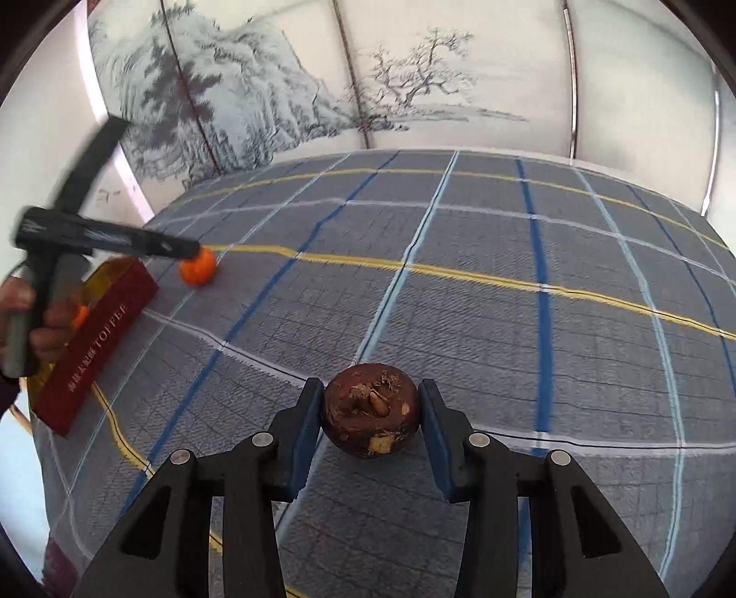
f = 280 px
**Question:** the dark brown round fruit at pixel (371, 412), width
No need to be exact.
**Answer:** About 4 centimeters across.

